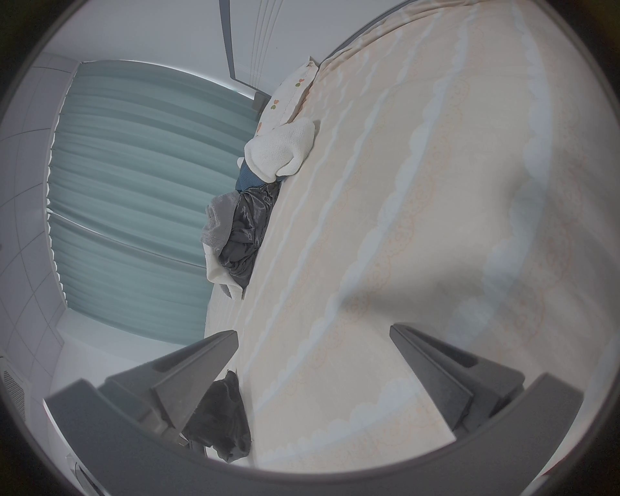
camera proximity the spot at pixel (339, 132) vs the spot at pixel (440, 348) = the spot at pixel (440, 348)
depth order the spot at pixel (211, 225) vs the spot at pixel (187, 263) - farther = the spot at pixel (187, 263)
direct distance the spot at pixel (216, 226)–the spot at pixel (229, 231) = 33 millimetres
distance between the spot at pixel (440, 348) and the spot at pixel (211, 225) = 413 millimetres
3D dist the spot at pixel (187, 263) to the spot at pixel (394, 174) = 2013 millimetres
